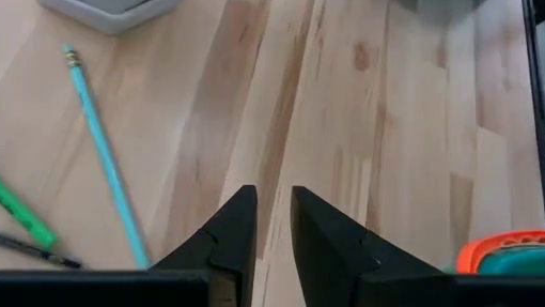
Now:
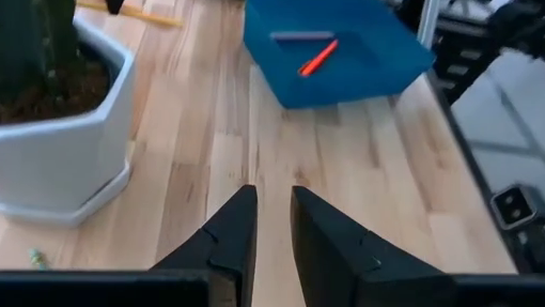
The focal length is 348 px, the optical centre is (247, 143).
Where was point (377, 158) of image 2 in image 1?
[444, 58]
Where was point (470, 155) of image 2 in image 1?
[538, 83]
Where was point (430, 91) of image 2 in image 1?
[521, 2]
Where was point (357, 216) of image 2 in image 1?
[409, 108]
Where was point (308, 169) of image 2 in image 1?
[370, 46]
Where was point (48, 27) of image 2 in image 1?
out of view
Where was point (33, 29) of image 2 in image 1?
out of view
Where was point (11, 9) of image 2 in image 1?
out of view
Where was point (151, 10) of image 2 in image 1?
out of view
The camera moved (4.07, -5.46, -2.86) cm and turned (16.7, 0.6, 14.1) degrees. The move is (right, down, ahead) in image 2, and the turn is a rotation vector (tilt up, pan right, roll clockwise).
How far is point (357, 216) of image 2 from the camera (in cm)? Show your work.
Match in image 1: (409, 108)
Lens distortion: small
Corrected for the turn = (409, 108) rotated by (-16.7, -0.6, -14.1) degrees = (403, 171)
Parallax in x = 403 - 357 = 46 px
Pixels from centre = 403 - 247 = 156 px
Depth = (focal length * move right - pixels from centre * move ahead) / parallax = (348 * 4.07 - 156 * (-2.86)) / 46 = (1416.36 - (-446.16)) / 46 = 1862.52 / 46 = 40.5 cm
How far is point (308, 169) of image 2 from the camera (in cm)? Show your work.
Match in image 1: (370, 46)
Lens distortion: small
Corrected for the turn = (370, 46) rotated by (-16.7, -0.6, -14.1) degrees = (346, 124)
Parallax in y = 124 - 169 = -45 px
Pixels from centre = 124 - 143 = -19 px
Depth = (focal length * move down - pixels from centre * move ahead) / parallax = (348 * (-5.46) - (-19) * (-2.86)) / (-45) = (-1900.08 - 54.34) / (-45) = -1954.42 / (-45) = 43.4 cm
